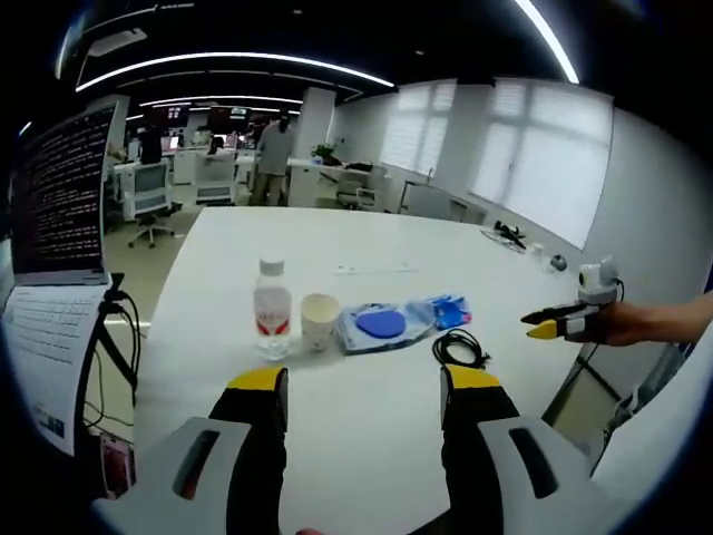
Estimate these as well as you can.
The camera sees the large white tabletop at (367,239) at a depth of 0.9m.
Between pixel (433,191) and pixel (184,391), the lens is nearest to pixel (184,391).
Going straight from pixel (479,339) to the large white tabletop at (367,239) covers 0.6m.
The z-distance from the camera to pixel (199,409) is 0.2m.
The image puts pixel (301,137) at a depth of 4.9m.
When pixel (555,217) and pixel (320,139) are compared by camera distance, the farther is pixel (320,139).
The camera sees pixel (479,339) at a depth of 0.5m.
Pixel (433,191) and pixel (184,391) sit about 2.1m from each other.
